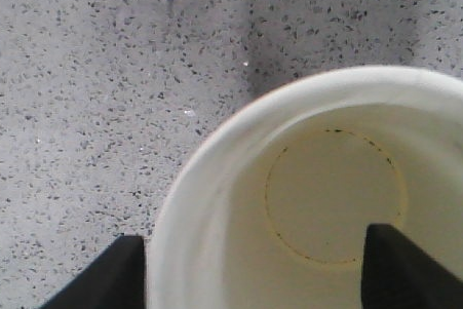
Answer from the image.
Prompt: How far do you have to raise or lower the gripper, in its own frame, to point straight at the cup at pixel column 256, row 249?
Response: 43 mm down.

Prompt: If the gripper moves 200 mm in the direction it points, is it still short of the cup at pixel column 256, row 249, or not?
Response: No.

